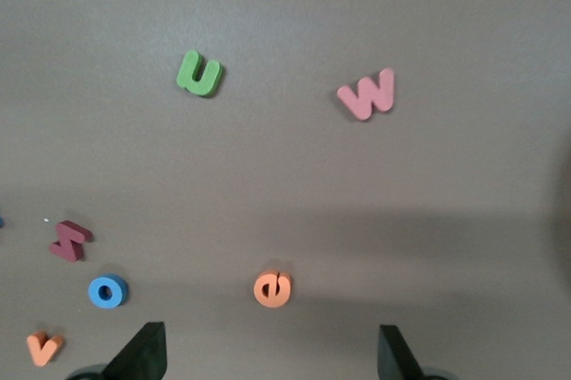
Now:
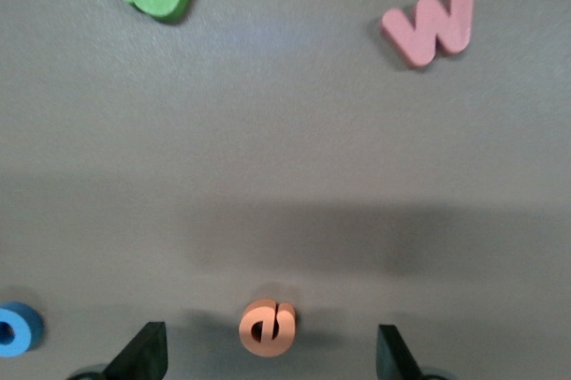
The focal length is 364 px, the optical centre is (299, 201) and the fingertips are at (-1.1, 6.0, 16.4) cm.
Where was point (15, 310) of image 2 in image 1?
[112, 278]
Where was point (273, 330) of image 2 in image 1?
[275, 289]
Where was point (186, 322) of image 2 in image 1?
[219, 285]
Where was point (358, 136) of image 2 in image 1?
[326, 163]
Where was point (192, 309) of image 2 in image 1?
[222, 277]
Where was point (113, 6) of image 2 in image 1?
[173, 89]
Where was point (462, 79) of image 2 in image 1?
[391, 126]
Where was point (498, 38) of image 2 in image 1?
[412, 101]
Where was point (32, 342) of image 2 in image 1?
[122, 299]
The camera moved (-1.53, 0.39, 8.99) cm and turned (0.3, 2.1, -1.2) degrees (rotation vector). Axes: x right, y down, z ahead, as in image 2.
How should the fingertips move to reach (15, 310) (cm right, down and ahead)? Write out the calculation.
In image 1: (112, 278)
Lens distortion: small
With the camera's turn undone = (112, 278) rotated by (-0.3, -2.1, 1.2) degrees = (93, 277)
Parallax in x = 93 − 15 = 78 px
Pixels from centre = 93 − 299 = -206 px
Depth = (focal length × move right − pixels from centre × move ahead) / parallax = (364 × (-1.53) − (-206) × 8.99) / 78 = (-556.92 − (-1851.94)) / 78 = 1295.02 / 78 = 16.6 cm
Right of the camera = (x − centre x) × depth / focal length = (15 − 299) × 16.6 / 364 = -13.0 cm
Down from the camera = (y − centre y) × depth / focal length = (310 − 201) × 16.6 / 364 = 5.0 cm
From the fingertips = (right, down, depth) − fingertips = (-13.0, 5.0, 16.6) − (-1.1, 6.0, 16.4) = (-11.9, -1.0, 0.2) cm
Between the fingers? no
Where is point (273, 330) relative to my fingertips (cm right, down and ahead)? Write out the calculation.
In image 1: (275, 289)
Lens distortion: small
With the camera's turn undone = (275, 289) rotated by (-0.3, -2.1, 1.2) degrees = (260, 291)
Parallax in y = 291 − 330 = -39 px
Pixels from centre = 291 − 201 = 90 px
Depth = (focal length × move down − pixels from centre × move ahead) / parallax = (364 × 0.39 − 90 × 8.99) / (-39) = (141.96 − 809.1) / (-39) = -667.14 / (-39) = 17.1 cm
Right of the camera = (x − centre x) × depth / focal length = (273 − 299) × 17.1 / 364 = -1.2 cm
Down from the camera = (y − centre y) × depth / focal length = (330 − 201) × 17.1 / 364 = 6.1 cm
From the fingertips = (right, down, depth) − fingertips = (-1.2, 6.1, 17.1) − (-1.1, 6.0, 16.4) = (-0.1, 0.1, 0.7) cm
Between the fingers? maybe
